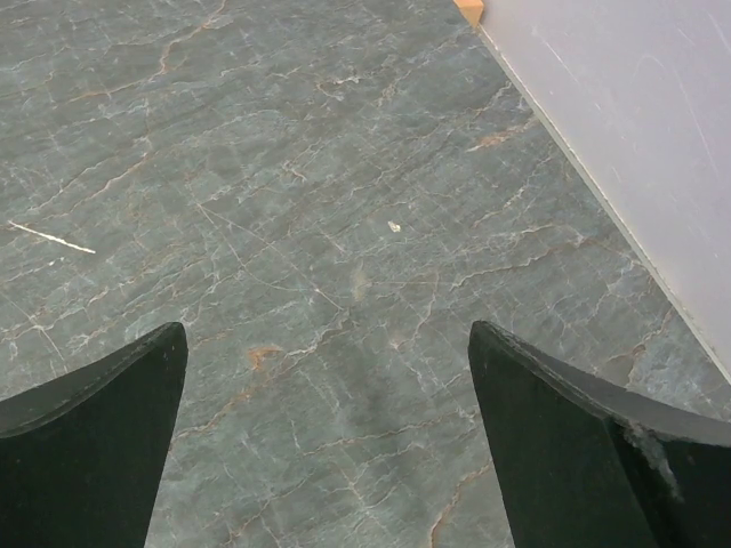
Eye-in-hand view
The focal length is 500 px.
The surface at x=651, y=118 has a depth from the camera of 357 millimetres.
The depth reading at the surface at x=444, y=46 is 438 millimetres.
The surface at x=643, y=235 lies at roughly 365 millimetres from the camera.
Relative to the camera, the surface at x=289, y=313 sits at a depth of 305 millimetres.
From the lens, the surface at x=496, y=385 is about 126 millimetres away.
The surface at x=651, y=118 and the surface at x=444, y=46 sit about 178 millimetres from each other.
